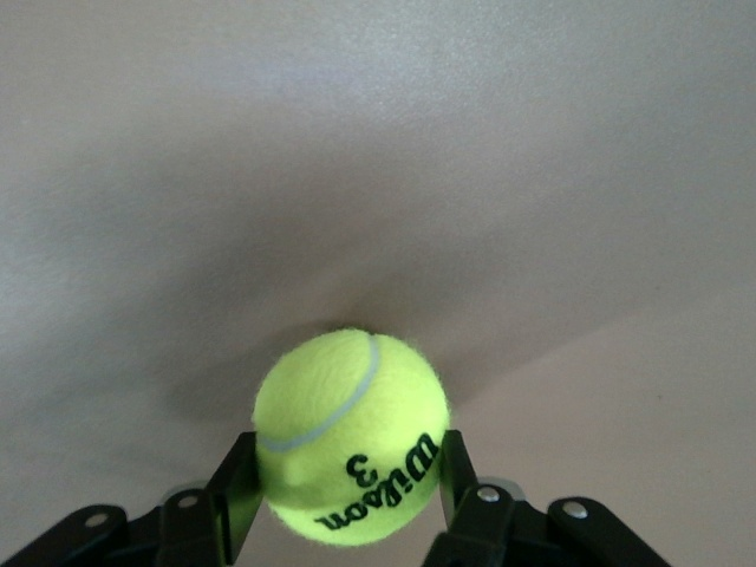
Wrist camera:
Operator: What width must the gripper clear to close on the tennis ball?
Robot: 5.8 centimetres
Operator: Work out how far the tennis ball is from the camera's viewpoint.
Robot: 12.7 centimetres
